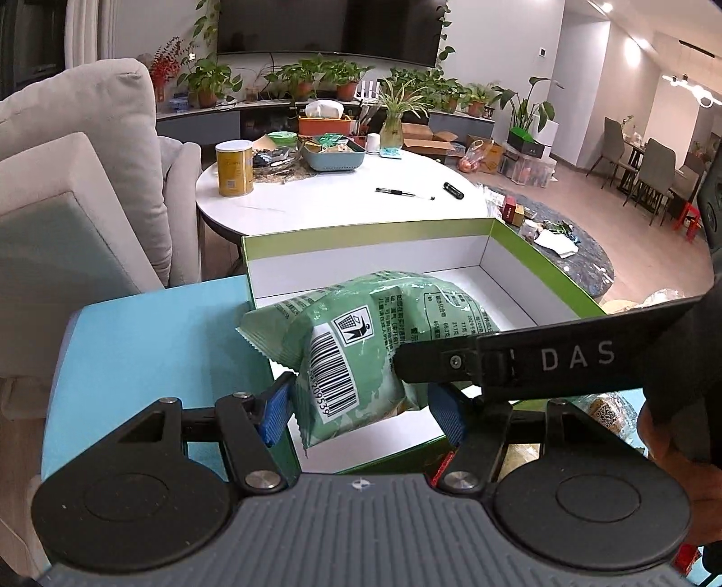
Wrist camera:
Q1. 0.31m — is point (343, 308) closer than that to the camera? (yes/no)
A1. Yes

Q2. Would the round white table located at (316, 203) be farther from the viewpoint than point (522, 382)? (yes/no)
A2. Yes

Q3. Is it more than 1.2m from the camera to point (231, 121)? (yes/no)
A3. Yes

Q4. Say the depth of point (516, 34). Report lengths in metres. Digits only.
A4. 2.0

